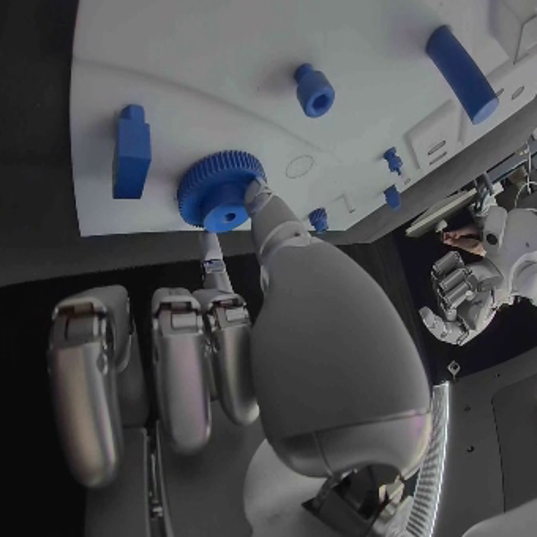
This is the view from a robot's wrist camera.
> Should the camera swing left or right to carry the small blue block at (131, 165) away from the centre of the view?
Right
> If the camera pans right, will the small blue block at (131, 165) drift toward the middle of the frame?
No
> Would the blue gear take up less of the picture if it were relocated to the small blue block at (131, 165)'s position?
No
